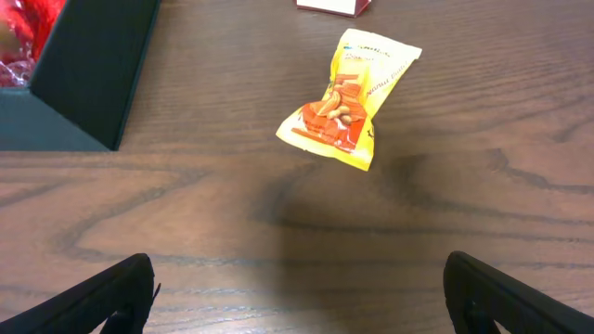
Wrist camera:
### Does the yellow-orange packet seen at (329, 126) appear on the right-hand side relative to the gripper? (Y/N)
Y

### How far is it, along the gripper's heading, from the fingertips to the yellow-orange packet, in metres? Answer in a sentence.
The along-axis distance from the fingertips to the yellow-orange packet works out to 0.118 metres.

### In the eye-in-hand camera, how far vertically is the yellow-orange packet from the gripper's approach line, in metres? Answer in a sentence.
To bring the jaws onto the yellow-orange packet vertically in the wrist view, the gripper should travel 0.013 metres up.

